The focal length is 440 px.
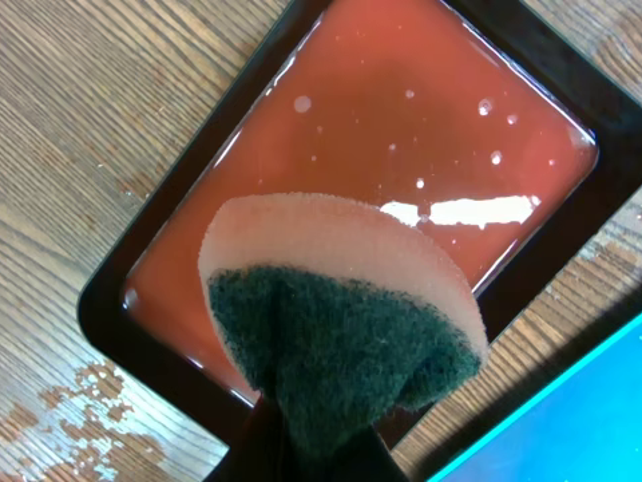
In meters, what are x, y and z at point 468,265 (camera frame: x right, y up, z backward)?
(0.087, -0.015, -0.259)

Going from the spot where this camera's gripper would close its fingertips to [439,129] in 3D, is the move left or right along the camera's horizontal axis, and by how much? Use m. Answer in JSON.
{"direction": "right", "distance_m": 0.070}

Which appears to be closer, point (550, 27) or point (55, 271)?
point (550, 27)

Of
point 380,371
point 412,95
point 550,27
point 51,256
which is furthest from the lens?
point 51,256

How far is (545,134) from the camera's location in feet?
0.809

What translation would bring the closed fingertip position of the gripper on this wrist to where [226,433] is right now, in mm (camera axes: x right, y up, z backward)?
(-50, -75, -148)

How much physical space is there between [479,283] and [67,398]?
27.4cm

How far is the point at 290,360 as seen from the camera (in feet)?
0.232

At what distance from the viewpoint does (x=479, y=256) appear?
258 millimetres

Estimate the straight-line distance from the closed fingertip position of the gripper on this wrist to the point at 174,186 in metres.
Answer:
0.172

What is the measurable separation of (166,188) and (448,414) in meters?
0.221

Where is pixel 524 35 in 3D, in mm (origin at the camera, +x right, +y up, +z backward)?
(100, 101, -216)

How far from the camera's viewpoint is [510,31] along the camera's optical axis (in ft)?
0.724

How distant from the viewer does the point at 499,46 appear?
0.237 meters

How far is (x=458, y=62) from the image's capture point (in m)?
0.241

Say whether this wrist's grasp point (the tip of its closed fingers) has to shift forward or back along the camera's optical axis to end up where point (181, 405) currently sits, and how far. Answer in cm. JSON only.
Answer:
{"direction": "forward", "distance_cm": 14.3}

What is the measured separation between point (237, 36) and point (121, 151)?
9.6 cm

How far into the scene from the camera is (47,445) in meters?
0.285

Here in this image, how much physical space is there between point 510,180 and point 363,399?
0.216 metres

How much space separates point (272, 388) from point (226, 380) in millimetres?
213

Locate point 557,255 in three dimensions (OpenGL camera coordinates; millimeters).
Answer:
(123, -7, -230)

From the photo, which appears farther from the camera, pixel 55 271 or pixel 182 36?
pixel 55 271

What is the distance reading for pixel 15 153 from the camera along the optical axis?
0.255 m

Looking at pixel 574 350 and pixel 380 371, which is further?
pixel 574 350

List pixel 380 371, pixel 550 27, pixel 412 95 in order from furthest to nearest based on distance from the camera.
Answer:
pixel 412 95, pixel 550 27, pixel 380 371

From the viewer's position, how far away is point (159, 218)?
0.801 feet

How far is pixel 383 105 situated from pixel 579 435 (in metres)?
0.240
